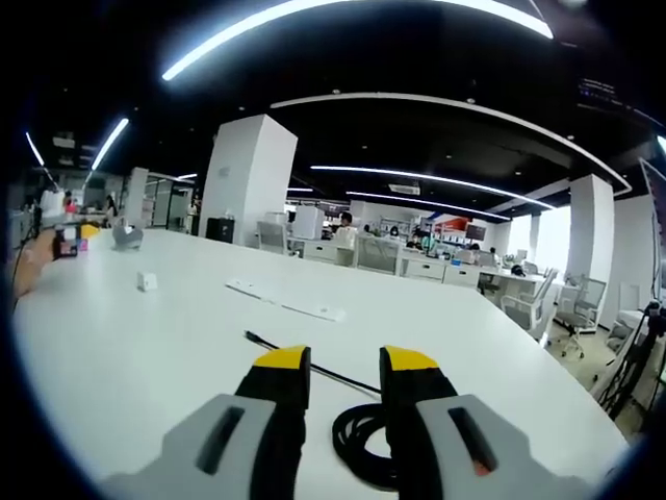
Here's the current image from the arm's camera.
Is the spot at <253, 346> more in the foreground than the spot at <513, 247>? (Y/N)
Y
Work out how far the spot at <428, 217> is from the camera's viewpoint. In m, please.
5.00 m
Say the depth of the spot at <512, 229>. In m, please.
4.69 m
What is the true 3D distance from the spot at <428, 217> to the spot at <523, 219> in m?
2.85 m
Based on this photo, what's the distance between the spot at <512, 229> and the spot at <513, 247> in m?
0.55 m
how far away is the spot at <178, 322> from the spot at <168, 182>
In m, please.
7.67 m
